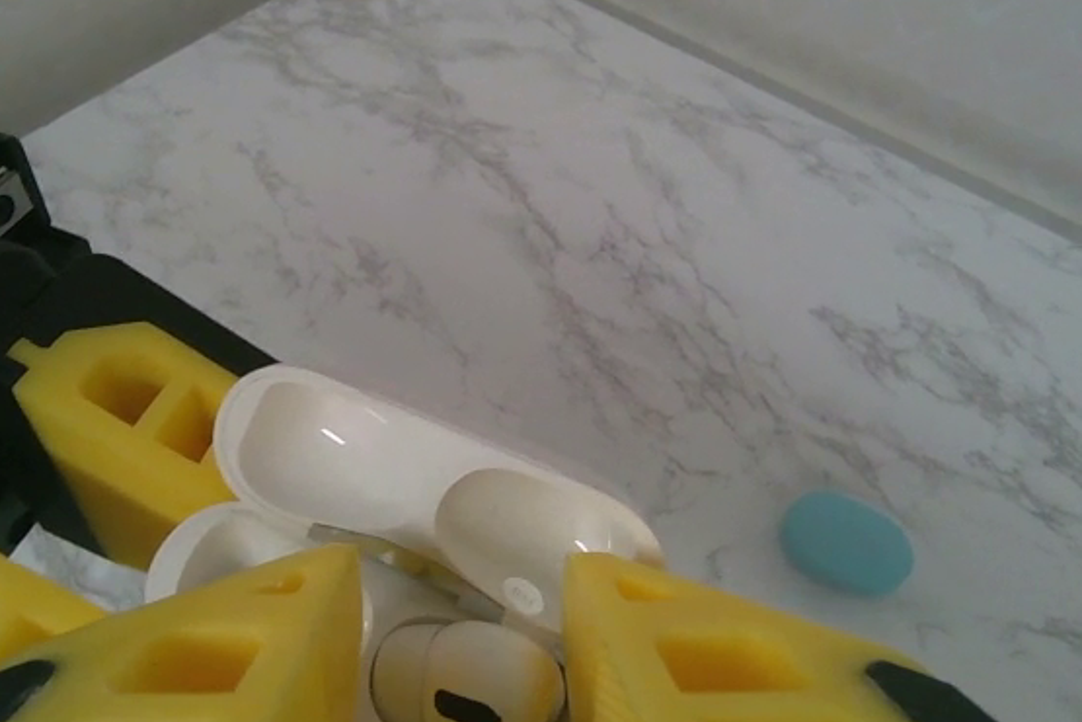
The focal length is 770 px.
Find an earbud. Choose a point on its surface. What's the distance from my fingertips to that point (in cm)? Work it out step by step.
Where the fingertips would meet: at (469, 572), depth ≈ 9.4 cm
Earbud: at (464, 683), depth ≈ 8.8 cm
Ahead = object depth − fingertip depth = 8.8 − 9.4 = -0.6 cm
Right of the fingertips ≈ -0.1 cm
Down from the fingertips ≈ 1.1 cm
Distance = √(ahead² + right² + down²) = √((-0.6)² + (-0.1)² + 1.1²) = 1.3 cm
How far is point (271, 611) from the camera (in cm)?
7.3
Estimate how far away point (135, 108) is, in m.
0.636
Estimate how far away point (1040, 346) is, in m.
0.469
